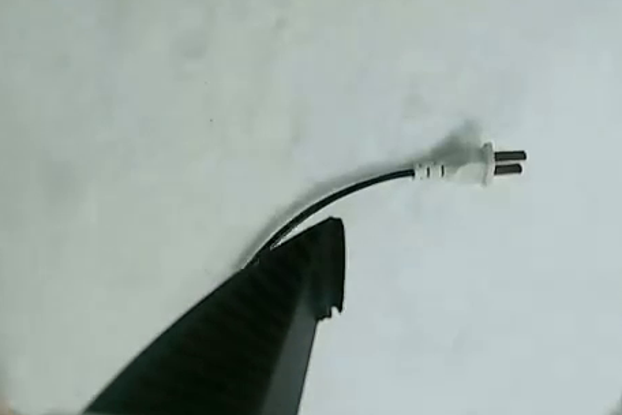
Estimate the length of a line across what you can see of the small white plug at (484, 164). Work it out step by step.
Real span ≈ 5.6 cm
Edge pixels: (415, 178), (526, 156)
Span in pixels = sqrt((526 - 415)^2 + (178 - 156)^2) = 113 px
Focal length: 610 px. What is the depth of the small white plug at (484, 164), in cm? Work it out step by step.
Depth = focal length * real span / span in pixels = 610 * 5.6 / 113 = 30.2 cm
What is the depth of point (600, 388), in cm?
34.7
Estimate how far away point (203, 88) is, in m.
0.259
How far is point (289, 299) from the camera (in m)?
0.107
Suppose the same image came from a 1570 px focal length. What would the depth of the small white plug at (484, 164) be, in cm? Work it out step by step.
Depth = focal length * real span / span in pixels = 1570 * 5.6 / 113 = 77.8 cm
